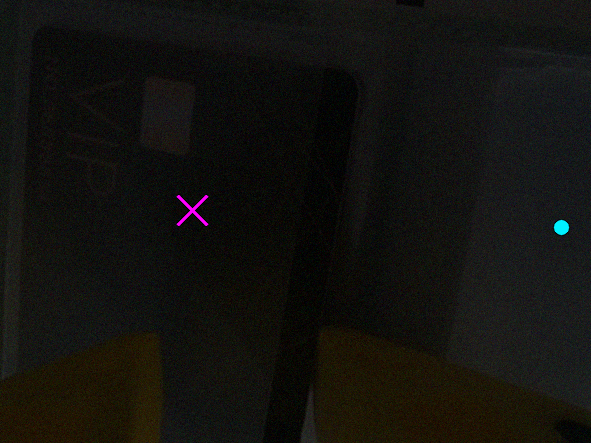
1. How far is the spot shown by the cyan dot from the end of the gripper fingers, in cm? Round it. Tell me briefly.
Looks like 5 cm.
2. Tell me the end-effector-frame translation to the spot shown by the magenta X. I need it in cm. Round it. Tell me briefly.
1 cm to the left, 2 cm up and 1 cm forward.
